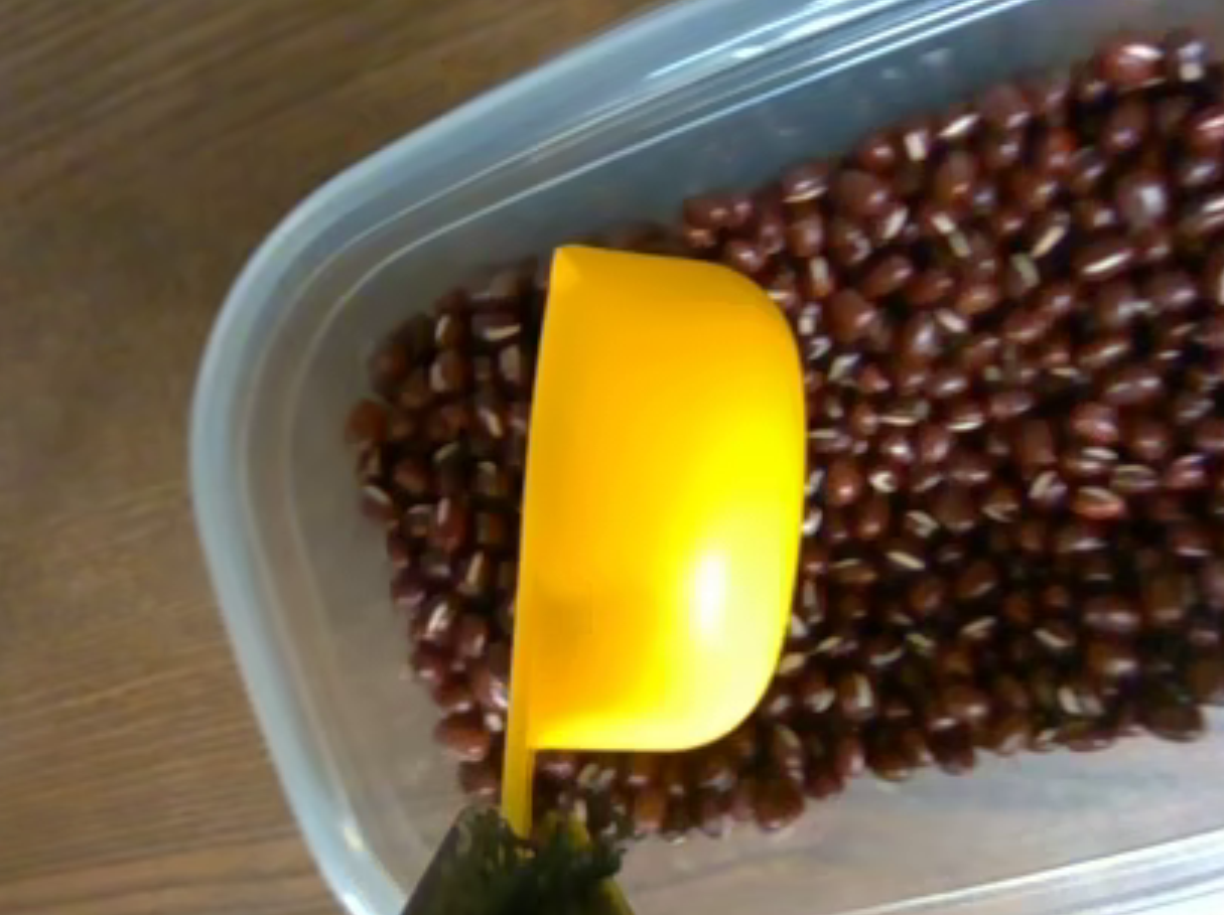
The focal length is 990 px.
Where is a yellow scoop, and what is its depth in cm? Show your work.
Position in the image: (669, 397)
Edges: (644, 750), (681, 262)
Span in pixels = √((681 − 644)² + (750 − 262)²) = 489 px
True span ≈ 5.6 cm
Depth = focal length × true span ÷ span in pixels = 990 × 5.6 ÷ 489 = 11.3 cm
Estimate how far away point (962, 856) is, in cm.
18.2
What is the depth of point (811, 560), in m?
0.15
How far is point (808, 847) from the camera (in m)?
0.19
